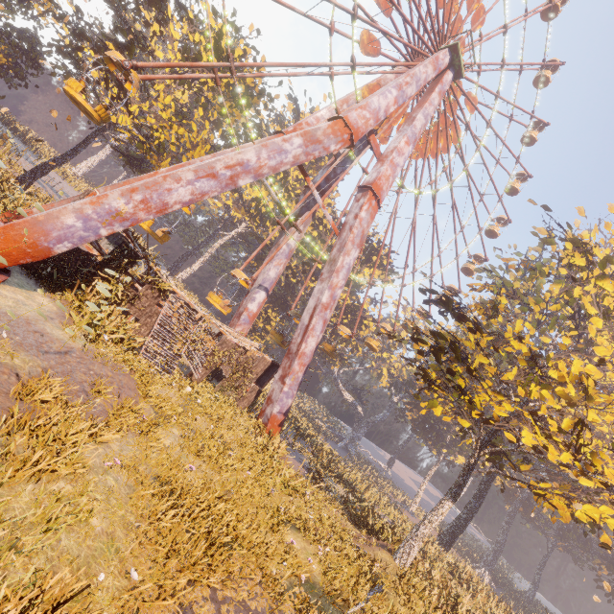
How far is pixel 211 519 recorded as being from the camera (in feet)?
24.2

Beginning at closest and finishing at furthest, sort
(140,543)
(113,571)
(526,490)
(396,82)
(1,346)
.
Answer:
(113,571) → (140,543) → (1,346) → (396,82) → (526,490)

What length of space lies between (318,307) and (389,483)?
171ft

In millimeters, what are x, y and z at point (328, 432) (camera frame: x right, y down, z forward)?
(4151, 24074, 59031)

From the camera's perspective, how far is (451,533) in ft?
83.9

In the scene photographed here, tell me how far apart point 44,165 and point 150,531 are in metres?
26.2

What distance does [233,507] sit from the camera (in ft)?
28.5

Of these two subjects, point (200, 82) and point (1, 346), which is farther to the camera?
point (200, 82)

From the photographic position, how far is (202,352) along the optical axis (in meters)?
16.0

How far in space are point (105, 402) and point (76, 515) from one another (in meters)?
4.68

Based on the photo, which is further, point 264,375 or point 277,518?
point 264,375

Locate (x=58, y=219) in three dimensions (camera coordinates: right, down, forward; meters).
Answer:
(-7.90, -2.79, 9.74)

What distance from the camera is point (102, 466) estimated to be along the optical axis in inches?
247

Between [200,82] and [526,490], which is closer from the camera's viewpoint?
[200,82]

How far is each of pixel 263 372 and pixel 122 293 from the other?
10566mm

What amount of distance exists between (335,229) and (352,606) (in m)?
16.8

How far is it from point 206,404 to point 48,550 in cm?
1063

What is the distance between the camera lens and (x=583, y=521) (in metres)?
13.0

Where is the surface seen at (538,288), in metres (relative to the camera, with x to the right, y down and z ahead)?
(10.78, -0.87, 14.28)

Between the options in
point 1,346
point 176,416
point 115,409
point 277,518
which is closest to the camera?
point 1,346

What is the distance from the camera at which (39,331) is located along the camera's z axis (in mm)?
8805

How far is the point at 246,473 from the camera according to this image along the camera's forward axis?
11.3 metres

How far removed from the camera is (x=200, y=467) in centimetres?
959
